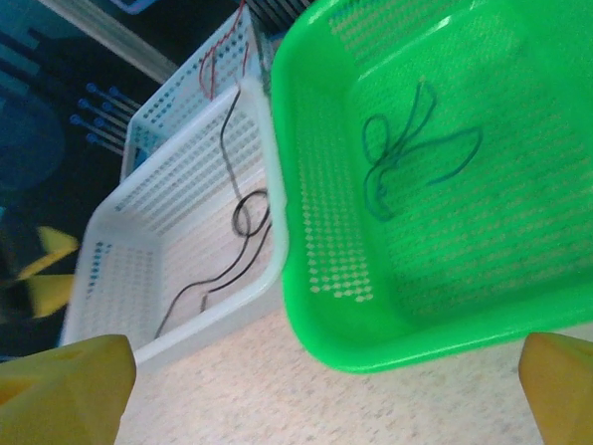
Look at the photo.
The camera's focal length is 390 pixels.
**Question:** from the fingertips, is the green basket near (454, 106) under 0.8 m away
A) No
B) Yes
**Answer:** B

